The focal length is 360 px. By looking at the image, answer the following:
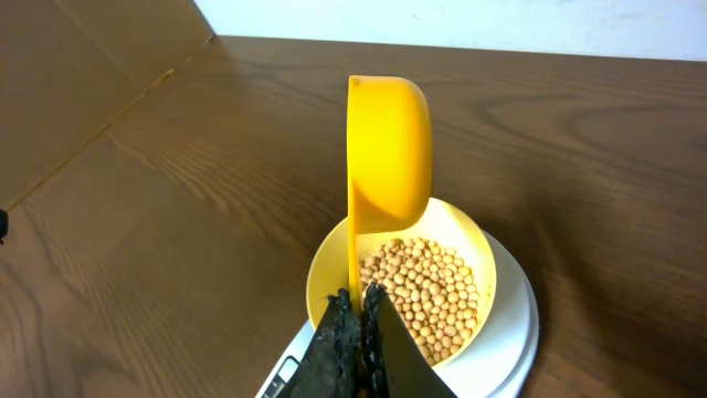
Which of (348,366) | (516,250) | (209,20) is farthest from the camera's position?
(209,20)

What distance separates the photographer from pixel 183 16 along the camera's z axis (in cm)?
79.8

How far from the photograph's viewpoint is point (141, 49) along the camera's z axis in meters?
0.76

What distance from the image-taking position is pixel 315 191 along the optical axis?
16.26 inches

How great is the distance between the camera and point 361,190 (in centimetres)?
10.7

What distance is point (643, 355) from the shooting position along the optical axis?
0.723ft

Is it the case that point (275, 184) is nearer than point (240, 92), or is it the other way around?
point (275, 184)

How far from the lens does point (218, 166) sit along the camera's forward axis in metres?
0.51

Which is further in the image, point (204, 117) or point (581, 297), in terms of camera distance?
point (204, 117)

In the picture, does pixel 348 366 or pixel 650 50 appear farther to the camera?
pixel 650 50

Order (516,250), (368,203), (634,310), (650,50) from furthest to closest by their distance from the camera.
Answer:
(650,50) → (516,250) → (634,310) → (368,203)

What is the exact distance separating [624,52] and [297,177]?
1.233ft

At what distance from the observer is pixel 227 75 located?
0.69 metres

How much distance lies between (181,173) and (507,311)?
0.48 m

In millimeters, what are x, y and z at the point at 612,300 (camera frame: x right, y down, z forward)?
(180, 71, 243)

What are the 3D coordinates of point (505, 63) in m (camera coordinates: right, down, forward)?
(0.186, -0.160, 0.427)

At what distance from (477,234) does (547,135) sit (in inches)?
7.48

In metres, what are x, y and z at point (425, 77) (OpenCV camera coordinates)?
(0.098, -0.155, 0.466)

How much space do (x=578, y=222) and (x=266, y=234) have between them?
0.979 feet

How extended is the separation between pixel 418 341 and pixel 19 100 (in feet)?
2.65

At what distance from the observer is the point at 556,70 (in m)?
0.39

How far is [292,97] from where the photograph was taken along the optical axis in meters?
0.56

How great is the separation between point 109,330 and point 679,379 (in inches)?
19.68
